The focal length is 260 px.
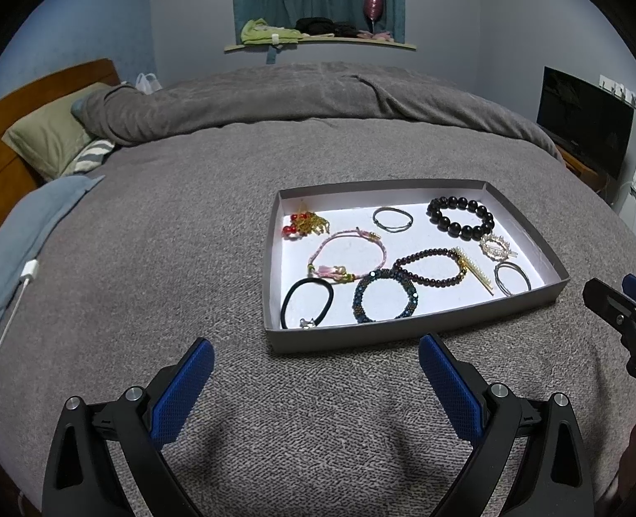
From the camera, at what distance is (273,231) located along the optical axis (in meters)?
0.252

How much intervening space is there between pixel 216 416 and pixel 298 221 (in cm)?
21.5

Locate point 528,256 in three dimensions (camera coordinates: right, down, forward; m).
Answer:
(0.251, -0.005, 0.229)

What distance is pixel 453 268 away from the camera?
0.760ft

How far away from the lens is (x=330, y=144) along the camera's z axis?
0.485 m

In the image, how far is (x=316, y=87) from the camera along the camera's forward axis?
0.634 metres

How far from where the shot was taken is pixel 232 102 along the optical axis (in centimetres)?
63.4

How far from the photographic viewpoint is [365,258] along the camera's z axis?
0.251 meters

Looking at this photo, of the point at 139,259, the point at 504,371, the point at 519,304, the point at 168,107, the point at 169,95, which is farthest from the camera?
the point at 169,95

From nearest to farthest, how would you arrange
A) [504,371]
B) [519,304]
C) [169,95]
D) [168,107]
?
1. [504,371]
2. [519,304]
3. [168,107]
4. [169,95]

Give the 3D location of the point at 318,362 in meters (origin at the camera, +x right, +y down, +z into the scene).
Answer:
(0.000, 0.074, 0.173)

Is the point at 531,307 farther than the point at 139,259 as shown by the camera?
No

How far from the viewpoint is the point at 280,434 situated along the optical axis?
0.436ft

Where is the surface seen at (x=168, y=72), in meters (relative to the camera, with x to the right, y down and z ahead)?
(-1.305, -1.645, 1.509)

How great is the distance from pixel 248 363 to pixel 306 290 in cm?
8.2

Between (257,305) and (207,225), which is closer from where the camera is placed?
(257,305)

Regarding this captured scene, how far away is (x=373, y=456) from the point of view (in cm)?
11.8

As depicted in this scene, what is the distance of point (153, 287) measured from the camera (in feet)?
0.765

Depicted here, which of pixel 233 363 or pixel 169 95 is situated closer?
pixel 233 363

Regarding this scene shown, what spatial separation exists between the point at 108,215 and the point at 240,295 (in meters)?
0.366

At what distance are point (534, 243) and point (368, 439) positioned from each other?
27.5 cm

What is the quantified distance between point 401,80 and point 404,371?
0.879 meters

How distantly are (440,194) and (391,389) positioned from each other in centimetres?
26.0
